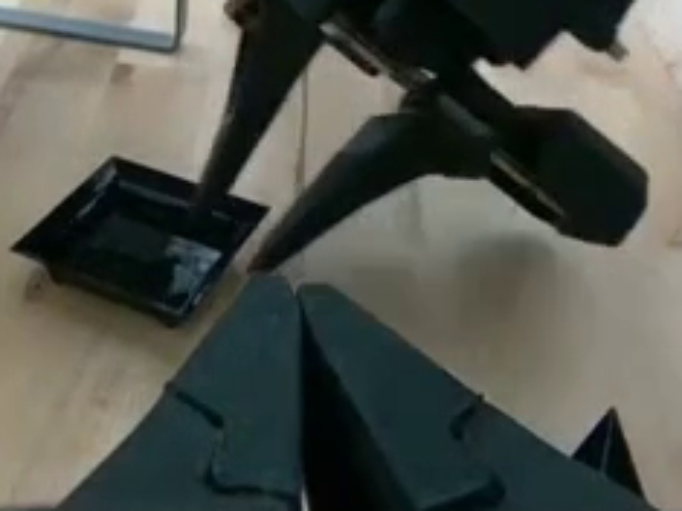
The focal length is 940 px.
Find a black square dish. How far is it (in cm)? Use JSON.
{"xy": [126, 245], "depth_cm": 34.3}
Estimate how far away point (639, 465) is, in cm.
27.9
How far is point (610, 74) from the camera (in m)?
0.497
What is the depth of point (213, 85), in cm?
45.7
